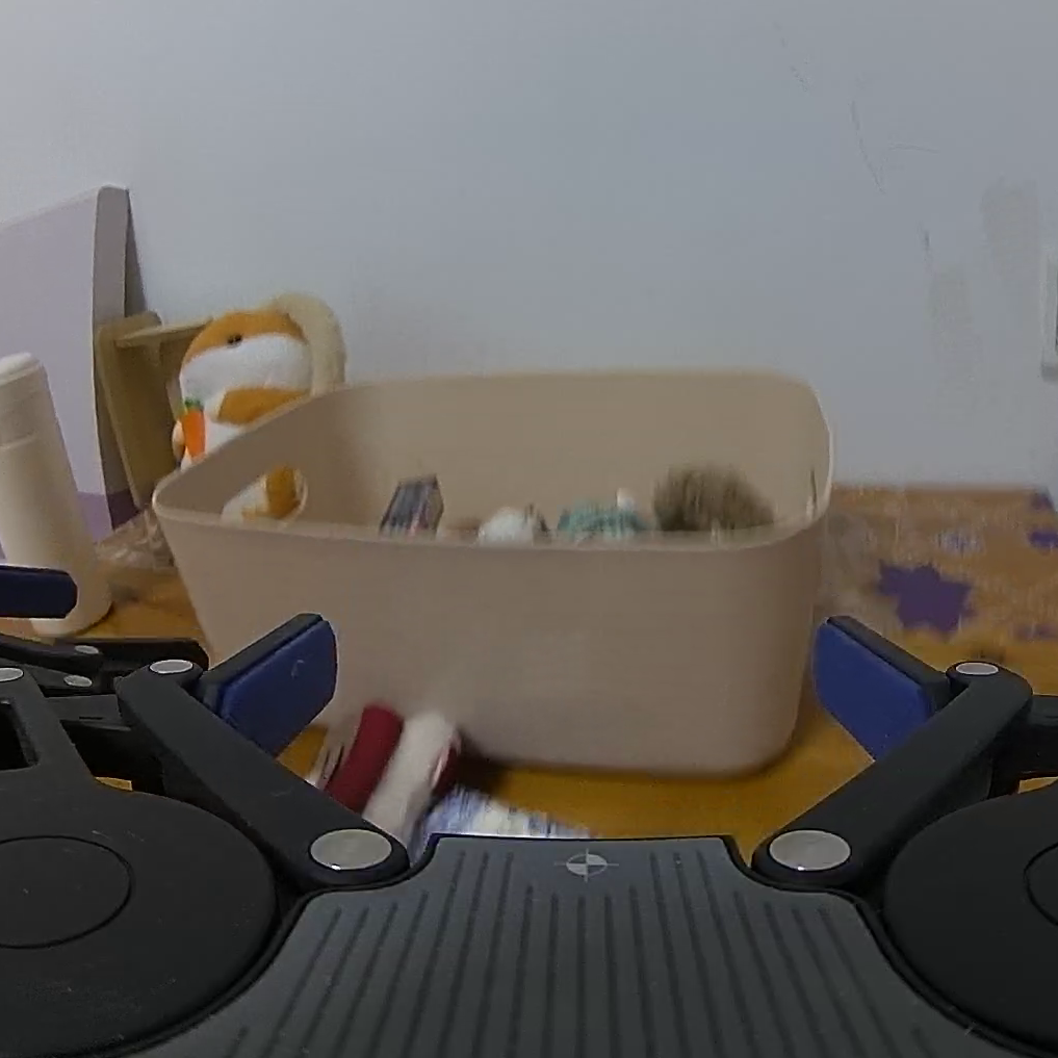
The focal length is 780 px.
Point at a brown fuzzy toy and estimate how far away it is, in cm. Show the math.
Position in the image: (707, 500)
Opposite edges: (653, 499), (765, 499)
Apparent span = 765 - 653 = 112 px
True span ≈ 4.2 cm
Depth = focal length * true span / apparent span = 780 * 4.2 / 112 = 29.2 cm
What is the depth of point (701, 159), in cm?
50.4
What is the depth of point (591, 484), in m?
0.461
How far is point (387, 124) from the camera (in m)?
0.554
